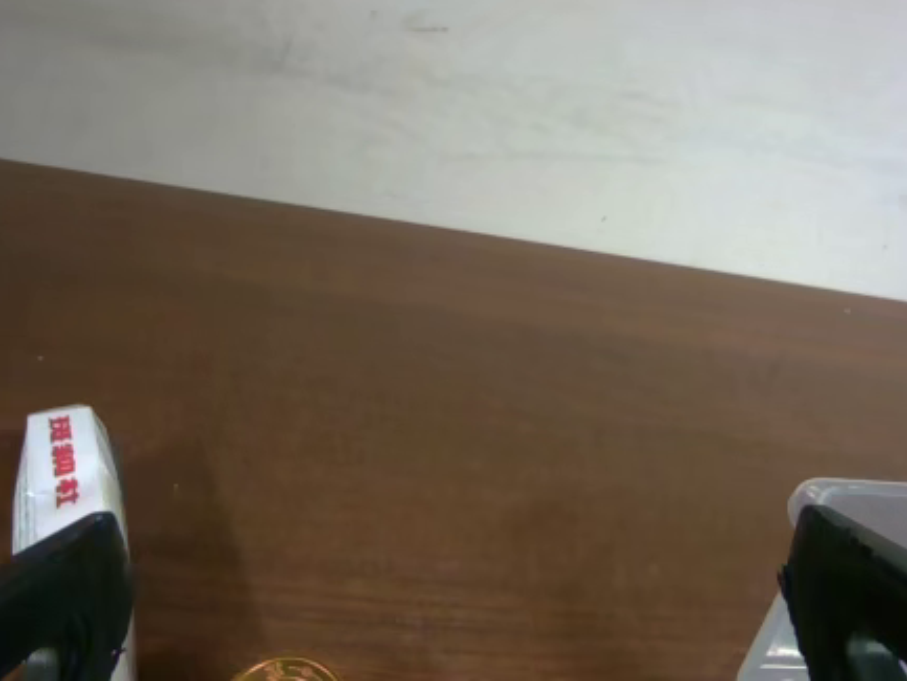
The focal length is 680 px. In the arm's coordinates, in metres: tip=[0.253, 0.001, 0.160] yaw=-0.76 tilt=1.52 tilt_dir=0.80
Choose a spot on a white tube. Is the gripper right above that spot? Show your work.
White tube: pixel (65, 470)
Spot straight below the gripper: below the picture
Offset right in the picture ~ -0.131 m
Offset up in the picture ~ 0.125 m
Picture right, in the arm's axes = (cos(yaw), sin(yaw)) = (cos(-0.76), sin(-0.76)) = (0.725, -0.689)
Picture up, in the arm's axes = (-sin(yaw), cos(yaw)) = (0.689, 0.725)
Move = offset right * picture right + offset up * picture up = -0.131 * (0.725, -0.689) + 0.125 * (0.689, 0.725) = (-0.009, 0.181) m
New position = tip + move = (0.253, 0.001) + (-0.009, 0.181) = (0.244, 0.182) m
Distance to move = sqrt((-0.009)**2 + 0.181**2) = 0.181 m
Lined up (within 0.02 m)? 0.181 >= 0.02, so no
